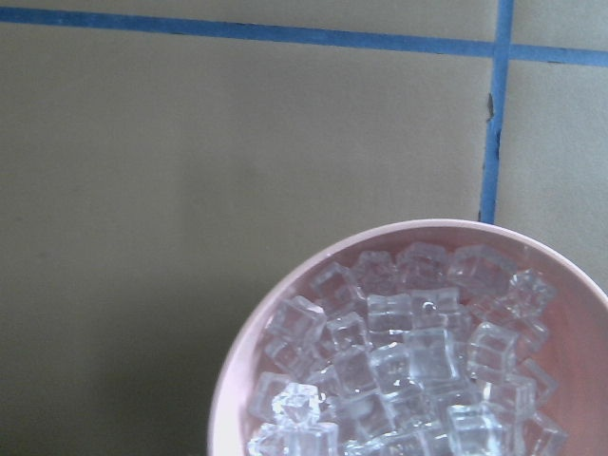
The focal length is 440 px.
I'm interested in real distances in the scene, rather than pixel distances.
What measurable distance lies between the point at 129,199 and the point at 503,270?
0.230 metres

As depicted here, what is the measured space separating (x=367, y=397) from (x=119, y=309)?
0.170 metres

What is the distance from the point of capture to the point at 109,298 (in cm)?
29.1

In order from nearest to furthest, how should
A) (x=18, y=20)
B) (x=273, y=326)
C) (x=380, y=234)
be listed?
(x=380, y=234) < (x=273, y=326) < (x=18, y=20)

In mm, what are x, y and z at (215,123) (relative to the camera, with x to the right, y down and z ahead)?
(-59, -68, 290)

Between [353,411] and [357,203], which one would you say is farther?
[357,203]

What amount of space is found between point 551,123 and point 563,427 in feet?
0.620

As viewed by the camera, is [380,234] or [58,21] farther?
[58,21]

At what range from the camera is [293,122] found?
290mm

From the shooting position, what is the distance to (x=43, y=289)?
0.952ft

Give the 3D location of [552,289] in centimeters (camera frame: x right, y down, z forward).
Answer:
(12.5, 3.2, 22.2)

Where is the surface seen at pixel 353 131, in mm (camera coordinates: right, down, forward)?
(32, -63, 291)

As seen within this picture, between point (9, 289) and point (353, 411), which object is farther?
point (9, 289)

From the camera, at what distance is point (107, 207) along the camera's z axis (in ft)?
0.951

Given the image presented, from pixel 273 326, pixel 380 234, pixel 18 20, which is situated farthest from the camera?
pixel 18 20

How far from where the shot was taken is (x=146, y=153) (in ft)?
0.949

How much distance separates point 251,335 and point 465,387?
0.394 ft

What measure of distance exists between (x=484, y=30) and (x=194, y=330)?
276 mm

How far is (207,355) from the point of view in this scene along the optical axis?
29.3 centimetres

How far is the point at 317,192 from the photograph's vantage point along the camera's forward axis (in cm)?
29.2

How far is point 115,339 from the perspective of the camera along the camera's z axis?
0.292 meters

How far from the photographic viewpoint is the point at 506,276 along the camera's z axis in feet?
0.743

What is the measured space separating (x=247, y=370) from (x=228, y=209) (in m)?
0.106
